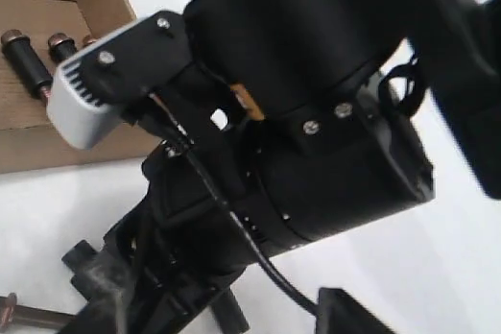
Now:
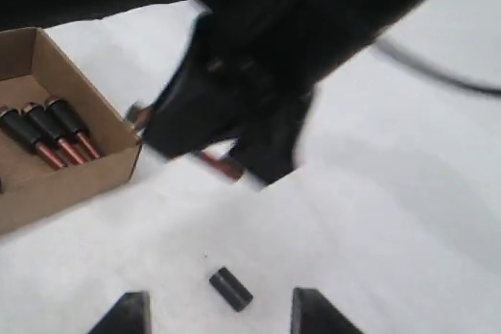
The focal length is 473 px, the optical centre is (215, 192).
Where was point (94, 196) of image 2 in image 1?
[108, 161]
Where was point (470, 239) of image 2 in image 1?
[463, 325]
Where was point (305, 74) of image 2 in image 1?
moved
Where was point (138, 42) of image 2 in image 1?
hidden
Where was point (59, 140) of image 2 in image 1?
hidden
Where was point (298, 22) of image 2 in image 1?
moved
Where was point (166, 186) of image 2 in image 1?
hidden
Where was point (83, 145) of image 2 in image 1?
hidden
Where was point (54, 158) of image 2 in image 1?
hidden
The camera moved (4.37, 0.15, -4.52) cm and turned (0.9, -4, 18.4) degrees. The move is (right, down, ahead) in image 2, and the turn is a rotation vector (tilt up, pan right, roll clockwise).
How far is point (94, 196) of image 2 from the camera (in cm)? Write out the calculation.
In image 1: (108, 161)
Lens distortion: small
Without the rotation = (108, 161) rotated by (-0.9, 4, -18.4) degrees = (139, 198)
Parallax in x = 139 - 94 = 45 px
Pixels from centre = 139 - 215 = -76 px
Depth = (focal length * move right - pixels from centre * move ahead) / parallax = (473 * 4.37 - (-76) * (-4.52)) / 45 = (2067.01 - 343.52) / 45 = 1723.49 / 45 = 38.3 cm
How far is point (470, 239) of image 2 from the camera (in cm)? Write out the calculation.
In image 1: (463, 325)
Lens distortion: small
Without the rotation = (463, 325) rotated by (-0.9, 4, -18.4) degrees = (540, 244)
Parallax in x = 540 - 470 = 70 px
Pixels from centre = 540 - 215 = 325 px
Depth = (focal length * move right - pixels from centre * move ahead) / parallax = (473 * 4.37 - 325 * (-4.52)) / 70 = (2067.01 - (-1469)) / 70 = 3536.01 / 70 = 50.5 cm
